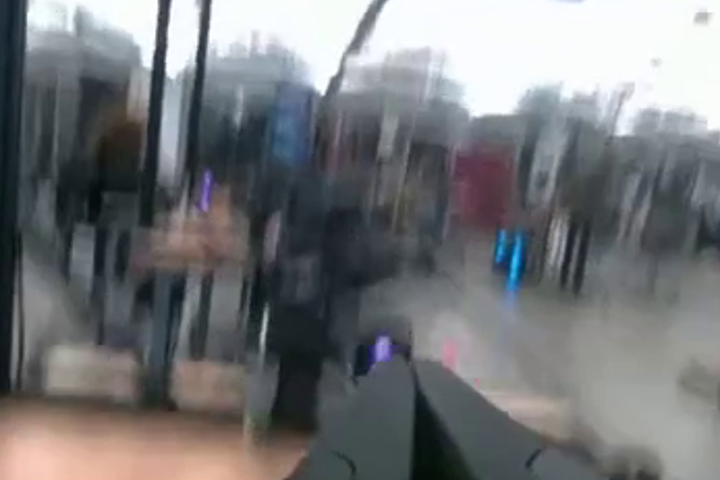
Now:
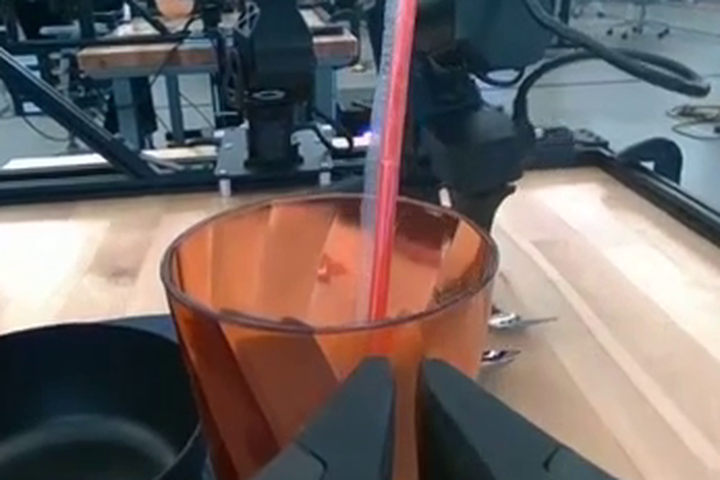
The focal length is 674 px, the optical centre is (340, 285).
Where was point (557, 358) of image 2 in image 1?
out of view
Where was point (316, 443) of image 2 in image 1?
on the gripper
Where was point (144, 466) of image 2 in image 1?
out of view
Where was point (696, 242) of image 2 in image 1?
out of view
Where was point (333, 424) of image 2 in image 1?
on the gripper
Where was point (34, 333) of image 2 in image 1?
out of view
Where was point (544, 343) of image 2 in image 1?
out of view
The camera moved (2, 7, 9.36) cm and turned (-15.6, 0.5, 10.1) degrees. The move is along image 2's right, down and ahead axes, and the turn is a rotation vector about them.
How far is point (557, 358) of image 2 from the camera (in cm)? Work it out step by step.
Same point in image 1: out of view, so can't triangulate
Estimated depth ≈ 43.7 cm
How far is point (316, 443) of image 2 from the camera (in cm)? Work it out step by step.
Same point in image 1: it moves with the camera, so can't triangulate
Estimated depth ≈ 7.3 cm
